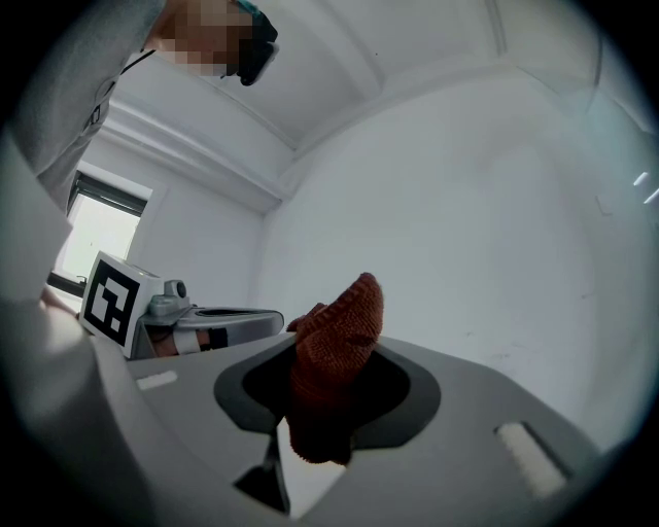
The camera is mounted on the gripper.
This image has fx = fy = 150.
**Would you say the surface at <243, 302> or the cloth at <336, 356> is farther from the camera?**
surface at <243, 302>

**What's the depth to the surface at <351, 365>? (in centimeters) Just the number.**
6.9

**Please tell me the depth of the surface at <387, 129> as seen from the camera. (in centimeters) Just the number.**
84.0

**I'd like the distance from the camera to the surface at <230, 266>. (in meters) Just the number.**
1.293

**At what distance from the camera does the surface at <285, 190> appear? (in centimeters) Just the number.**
130.6

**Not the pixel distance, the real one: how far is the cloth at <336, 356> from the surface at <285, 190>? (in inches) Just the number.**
57.5

